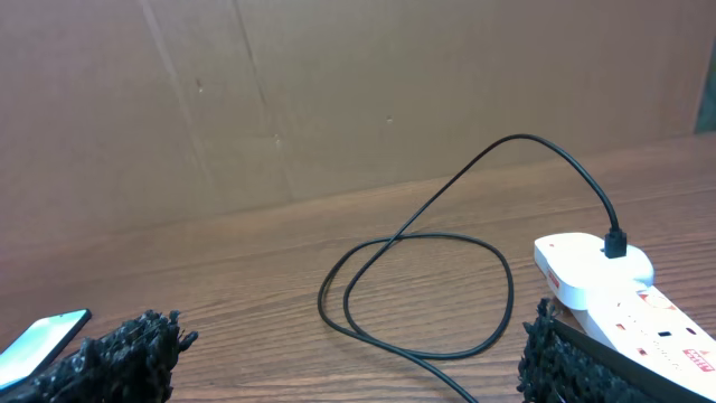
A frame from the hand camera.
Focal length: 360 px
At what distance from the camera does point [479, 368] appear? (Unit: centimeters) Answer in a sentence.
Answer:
Point [479, 368] sits about 28.7 centimeters away.
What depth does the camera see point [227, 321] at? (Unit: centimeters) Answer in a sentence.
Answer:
The camera is 40.0 centimeters from point [227, 321].
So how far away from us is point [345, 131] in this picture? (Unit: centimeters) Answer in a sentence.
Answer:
It's 60.7 centimeters away.
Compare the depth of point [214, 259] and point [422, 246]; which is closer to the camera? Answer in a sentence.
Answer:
I'd say point [422, 246].
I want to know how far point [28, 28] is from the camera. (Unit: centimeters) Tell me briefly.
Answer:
Close to 56.5 centimeters.
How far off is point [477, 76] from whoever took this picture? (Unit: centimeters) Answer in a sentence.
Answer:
It's roughly 55.8 centimeters from the lens.
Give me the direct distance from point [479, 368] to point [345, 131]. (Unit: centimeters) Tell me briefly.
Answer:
Best guess: 42.1 centimeters.
